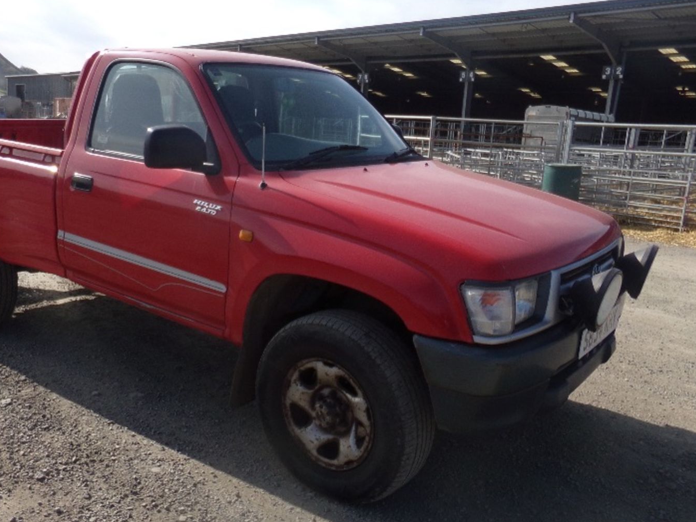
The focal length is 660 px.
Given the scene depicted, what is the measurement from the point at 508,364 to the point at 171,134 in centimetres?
179

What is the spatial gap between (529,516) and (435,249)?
1368 millimetres

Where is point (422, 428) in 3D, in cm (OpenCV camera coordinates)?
(31, 70, 282)

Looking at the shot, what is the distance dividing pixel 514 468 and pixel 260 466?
50.9 inches

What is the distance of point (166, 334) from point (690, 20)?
22.2 meters

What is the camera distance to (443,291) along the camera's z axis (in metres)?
2.61

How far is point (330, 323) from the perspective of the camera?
2884 millimetres

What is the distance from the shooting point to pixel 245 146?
329cm

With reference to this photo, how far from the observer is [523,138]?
19.2m

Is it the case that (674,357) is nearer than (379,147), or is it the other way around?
(379,147)

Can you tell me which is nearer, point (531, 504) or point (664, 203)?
point (531, 504)

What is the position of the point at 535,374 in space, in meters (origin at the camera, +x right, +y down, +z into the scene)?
(0.75, 0.45, 2.74)

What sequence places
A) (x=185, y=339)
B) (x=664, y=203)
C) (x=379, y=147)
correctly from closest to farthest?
(x=379, y=147) → (x=185, y=339) → (x=664, y=203)

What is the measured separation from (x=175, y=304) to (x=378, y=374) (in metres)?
1.29

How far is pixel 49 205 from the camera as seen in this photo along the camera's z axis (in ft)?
12.9

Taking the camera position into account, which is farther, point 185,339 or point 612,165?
point 612,165

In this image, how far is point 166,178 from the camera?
11.1 ft

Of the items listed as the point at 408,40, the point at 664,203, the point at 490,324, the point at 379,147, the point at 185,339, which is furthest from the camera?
the point at 408,40

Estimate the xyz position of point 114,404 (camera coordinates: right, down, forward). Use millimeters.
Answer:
(-1360, 838, 3782)

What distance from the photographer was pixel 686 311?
6525 mm

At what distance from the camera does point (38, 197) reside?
13.1ft

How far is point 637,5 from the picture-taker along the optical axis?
795 inches

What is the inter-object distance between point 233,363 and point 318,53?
31659 mm
